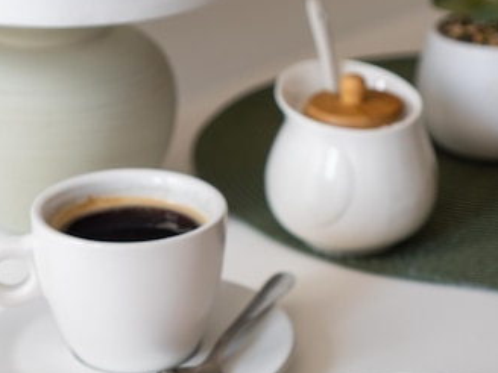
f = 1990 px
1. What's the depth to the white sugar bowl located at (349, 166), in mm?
1038 mm
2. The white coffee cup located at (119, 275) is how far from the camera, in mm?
896 mm
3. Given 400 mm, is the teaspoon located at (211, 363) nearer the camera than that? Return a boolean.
false
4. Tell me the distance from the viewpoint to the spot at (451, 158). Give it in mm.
1207 mm
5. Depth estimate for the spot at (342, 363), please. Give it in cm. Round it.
97 cm
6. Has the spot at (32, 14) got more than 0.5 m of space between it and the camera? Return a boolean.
true
